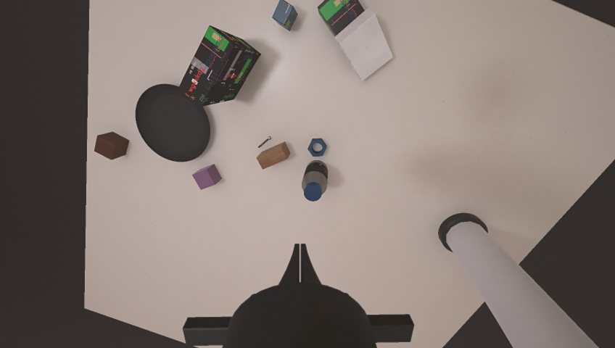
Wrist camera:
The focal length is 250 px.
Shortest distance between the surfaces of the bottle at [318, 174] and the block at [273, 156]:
0.042 metres
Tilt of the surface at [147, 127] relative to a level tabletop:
30°
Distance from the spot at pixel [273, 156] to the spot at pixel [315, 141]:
0.086 metres
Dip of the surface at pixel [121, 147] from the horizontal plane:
90°
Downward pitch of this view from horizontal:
68°
